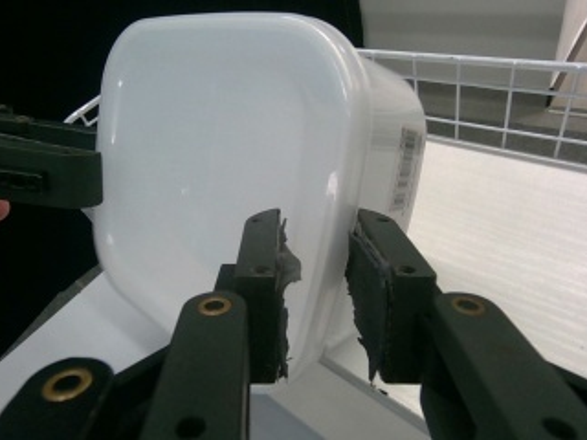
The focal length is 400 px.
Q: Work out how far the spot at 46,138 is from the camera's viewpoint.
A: Roughly 20.4 cm
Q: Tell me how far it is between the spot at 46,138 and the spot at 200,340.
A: Roughly 19.4 cm
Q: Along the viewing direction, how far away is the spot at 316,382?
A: Roughly 35.1 cm
